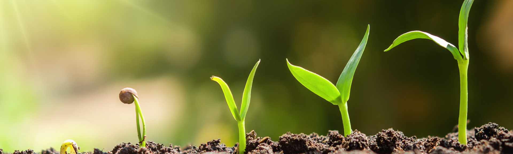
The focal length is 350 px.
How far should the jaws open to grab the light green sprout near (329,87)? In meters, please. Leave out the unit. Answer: 0.026
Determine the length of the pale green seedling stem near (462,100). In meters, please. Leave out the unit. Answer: 0.025
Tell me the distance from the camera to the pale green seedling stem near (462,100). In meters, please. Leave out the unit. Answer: 0.105
